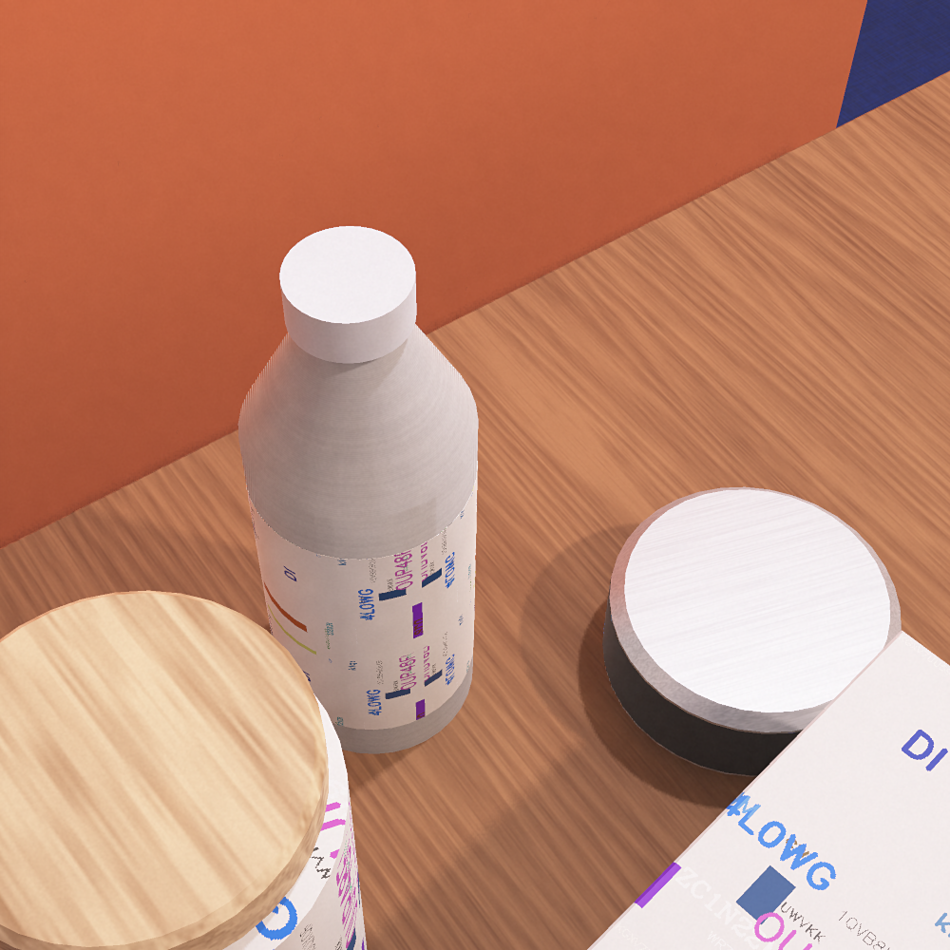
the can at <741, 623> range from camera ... 45.7 centimeters
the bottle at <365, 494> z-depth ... 37.2 centimeters
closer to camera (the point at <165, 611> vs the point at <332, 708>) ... the point at <165, 611>
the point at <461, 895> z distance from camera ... 44.3 centimeters
